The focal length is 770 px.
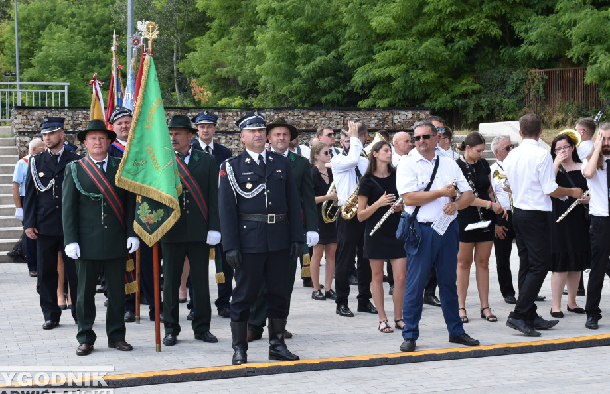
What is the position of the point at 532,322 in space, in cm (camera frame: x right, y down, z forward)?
(227, 125, 761)

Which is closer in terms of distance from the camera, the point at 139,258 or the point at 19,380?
the point at 19,380

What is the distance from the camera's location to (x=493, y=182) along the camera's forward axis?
9196 millimetres

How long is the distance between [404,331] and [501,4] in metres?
23.6

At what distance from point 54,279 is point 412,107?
15.1 meters

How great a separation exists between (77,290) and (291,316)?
2479 mm

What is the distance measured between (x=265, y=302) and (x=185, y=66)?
40322 mm

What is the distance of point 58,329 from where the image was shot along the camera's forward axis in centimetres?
805

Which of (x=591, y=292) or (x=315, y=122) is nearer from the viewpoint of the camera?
(x=591, y=292)

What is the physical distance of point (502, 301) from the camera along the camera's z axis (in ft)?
31.1

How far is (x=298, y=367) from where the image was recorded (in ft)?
20.9

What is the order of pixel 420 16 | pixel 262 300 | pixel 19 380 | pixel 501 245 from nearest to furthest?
pixel 19 380 < pixel 262 300 < pixel 501 245 < pixel 420 16

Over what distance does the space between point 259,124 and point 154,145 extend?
1123 mm

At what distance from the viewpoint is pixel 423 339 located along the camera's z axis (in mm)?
7386

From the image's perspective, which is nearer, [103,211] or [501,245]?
[103,211]

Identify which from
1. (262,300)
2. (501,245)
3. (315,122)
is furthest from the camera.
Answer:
(315,122)

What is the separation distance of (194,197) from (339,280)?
210cm

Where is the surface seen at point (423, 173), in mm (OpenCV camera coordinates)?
(1067, -212, 6860)

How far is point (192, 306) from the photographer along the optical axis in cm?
859

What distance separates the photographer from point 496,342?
719 centimetres

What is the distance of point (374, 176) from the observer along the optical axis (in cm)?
776

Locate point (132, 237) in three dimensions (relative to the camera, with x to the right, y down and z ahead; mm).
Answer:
(-1575, 373, 7012)

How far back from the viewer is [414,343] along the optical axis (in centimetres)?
689
